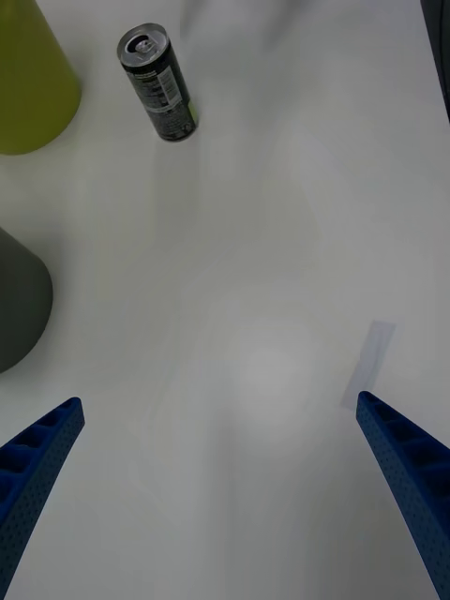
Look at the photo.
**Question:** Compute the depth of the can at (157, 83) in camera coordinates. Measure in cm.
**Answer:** I'd say 36.7 cm.

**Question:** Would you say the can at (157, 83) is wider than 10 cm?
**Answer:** no

